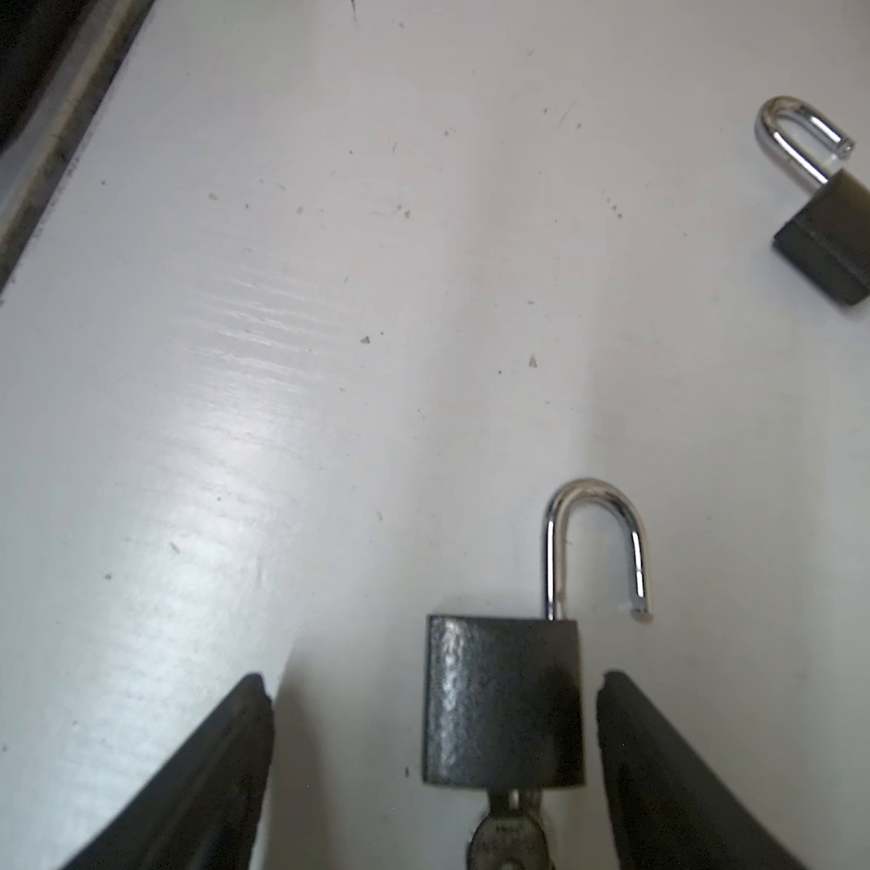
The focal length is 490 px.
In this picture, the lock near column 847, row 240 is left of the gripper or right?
Right
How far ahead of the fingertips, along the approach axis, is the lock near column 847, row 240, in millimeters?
78 millimeters
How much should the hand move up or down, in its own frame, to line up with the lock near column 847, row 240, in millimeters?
Up: 69 millimeters
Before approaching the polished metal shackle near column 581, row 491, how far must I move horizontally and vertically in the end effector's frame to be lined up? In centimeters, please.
Right: 3.6 centimeters / up: 2.0 centimeters
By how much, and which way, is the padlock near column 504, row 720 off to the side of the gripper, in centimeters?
Right: 1.4 centimeters
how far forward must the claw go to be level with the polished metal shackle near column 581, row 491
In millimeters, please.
37 millimeters
